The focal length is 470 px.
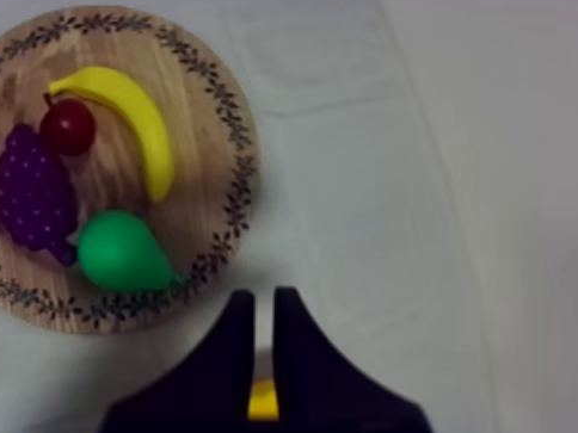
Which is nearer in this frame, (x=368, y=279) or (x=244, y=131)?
(x=244, y=131)

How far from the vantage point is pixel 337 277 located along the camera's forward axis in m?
0.449

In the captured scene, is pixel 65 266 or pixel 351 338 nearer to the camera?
pixel 65 266

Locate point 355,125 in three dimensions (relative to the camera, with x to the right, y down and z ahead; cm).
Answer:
(7.0, -9.5, 47.9)

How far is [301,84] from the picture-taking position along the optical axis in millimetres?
462

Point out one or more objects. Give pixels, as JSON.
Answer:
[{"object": "yellow basket", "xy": [263, 401]}]

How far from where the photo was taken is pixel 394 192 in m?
0.485

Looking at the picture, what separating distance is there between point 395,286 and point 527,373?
0.197 meters

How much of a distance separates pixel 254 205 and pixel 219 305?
9.5 centimetres

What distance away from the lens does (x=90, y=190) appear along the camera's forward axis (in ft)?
1.228

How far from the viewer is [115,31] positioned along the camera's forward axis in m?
0.393

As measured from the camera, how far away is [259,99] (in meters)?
0.443

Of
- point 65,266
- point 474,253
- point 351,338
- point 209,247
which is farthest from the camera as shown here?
point 474,253

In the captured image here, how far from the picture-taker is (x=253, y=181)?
0.416m

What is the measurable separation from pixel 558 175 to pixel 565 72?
10.1 cm

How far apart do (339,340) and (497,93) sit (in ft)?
0.977

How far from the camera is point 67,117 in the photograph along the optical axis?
0.336m

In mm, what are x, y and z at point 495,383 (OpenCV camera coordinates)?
(254, 206, 506)
